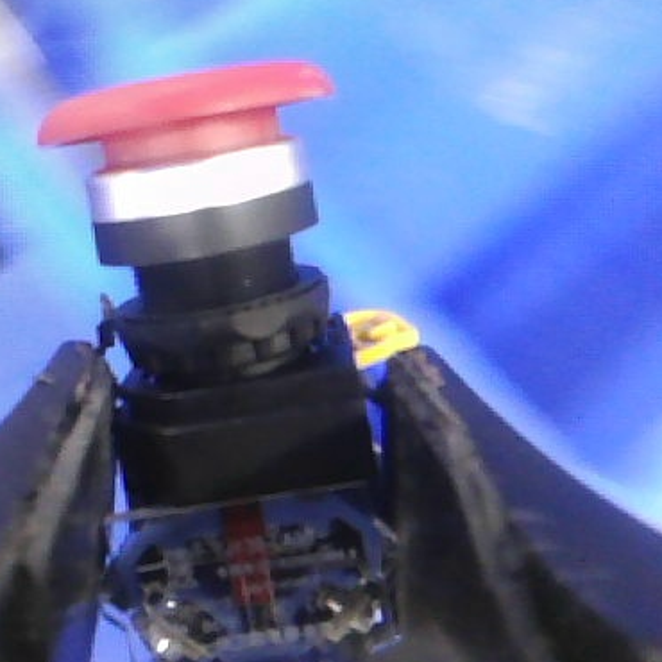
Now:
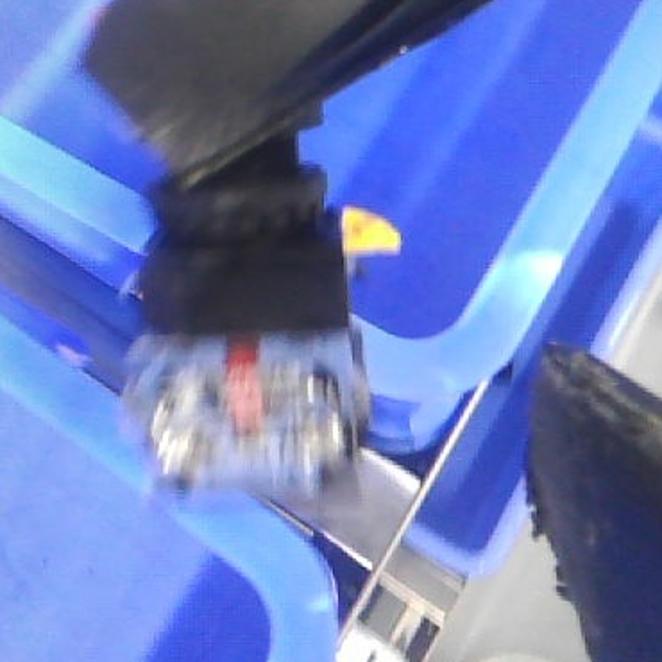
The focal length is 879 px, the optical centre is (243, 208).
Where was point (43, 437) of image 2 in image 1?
hidden
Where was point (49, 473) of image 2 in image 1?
hidden
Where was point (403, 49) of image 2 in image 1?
moved
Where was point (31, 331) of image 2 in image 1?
hidden
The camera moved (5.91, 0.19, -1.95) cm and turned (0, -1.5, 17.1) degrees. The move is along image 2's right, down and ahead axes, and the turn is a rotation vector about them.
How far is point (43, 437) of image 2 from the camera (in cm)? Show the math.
In image 1: hidden, so can't triangulate
Depth by eye ~ 38.3 cm
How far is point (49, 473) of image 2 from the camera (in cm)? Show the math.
In image 1: hidden, so can't triangulate
Depth by eye ~ 37.7 cm
